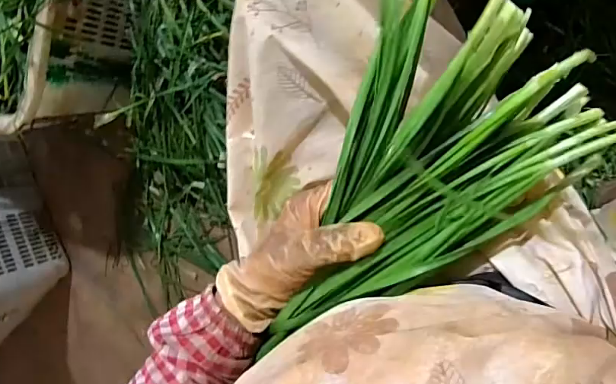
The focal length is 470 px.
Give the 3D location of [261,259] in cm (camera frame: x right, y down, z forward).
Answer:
(-3.3, 4.6, 31.9)

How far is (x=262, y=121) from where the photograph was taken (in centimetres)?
35.9

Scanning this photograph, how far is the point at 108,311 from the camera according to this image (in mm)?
1044

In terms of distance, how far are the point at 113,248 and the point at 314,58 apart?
2.701 feet

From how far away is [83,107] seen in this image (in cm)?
69.6

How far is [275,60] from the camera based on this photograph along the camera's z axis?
339mm

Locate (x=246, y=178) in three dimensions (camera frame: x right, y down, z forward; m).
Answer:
(-0.054, -0.012, 0.404)

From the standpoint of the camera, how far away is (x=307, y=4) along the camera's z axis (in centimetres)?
33.1

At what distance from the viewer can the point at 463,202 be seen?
28.5 cm

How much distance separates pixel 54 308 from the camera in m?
1.04

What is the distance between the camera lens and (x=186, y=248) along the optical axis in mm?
910

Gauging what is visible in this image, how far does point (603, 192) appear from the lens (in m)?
0.59

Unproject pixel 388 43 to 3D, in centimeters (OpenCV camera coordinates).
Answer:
(4.5, -8.7, 26.1)
